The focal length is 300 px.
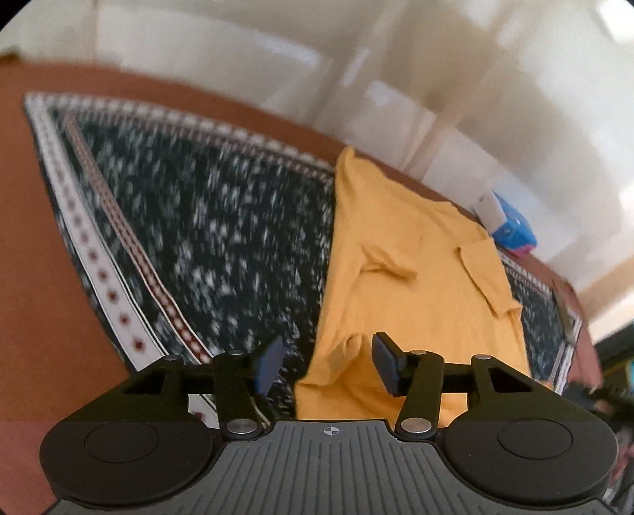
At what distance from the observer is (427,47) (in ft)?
0.996

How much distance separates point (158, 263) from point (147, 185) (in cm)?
8.5

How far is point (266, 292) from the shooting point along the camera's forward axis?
22.9 centimetres

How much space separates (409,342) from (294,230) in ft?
0.491

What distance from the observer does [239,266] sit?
0.230m

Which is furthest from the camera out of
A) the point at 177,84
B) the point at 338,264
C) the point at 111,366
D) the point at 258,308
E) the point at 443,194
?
the point at 443,194

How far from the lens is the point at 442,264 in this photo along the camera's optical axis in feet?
1.159

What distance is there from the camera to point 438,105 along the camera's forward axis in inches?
14.98

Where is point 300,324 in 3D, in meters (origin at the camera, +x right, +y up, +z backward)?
(-0.022, -0.043, -0.228)

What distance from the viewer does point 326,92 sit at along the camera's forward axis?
1.215ft

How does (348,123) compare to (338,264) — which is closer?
(338,264)

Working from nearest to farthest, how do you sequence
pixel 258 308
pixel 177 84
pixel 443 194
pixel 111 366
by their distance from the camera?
1. pixel 111 366
2. pixel 258 308
3. pixel 177 84
4. pixel 443 194

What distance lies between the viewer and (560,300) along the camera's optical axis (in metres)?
0.542

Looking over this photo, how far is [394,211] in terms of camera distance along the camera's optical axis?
1.152ft

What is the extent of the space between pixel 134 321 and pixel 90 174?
0.157 m

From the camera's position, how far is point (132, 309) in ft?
0.560

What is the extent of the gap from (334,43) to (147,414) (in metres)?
0.418

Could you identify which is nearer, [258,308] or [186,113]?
[258,308]

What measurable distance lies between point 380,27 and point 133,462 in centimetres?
43.9

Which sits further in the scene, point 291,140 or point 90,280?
point 291,140

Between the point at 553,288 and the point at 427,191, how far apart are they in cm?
40.9

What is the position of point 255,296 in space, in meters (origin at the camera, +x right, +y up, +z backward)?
(-0.056, -0.021, -0.223)

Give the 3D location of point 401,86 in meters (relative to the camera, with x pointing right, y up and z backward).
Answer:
(0.104, 0.262, -0.360)
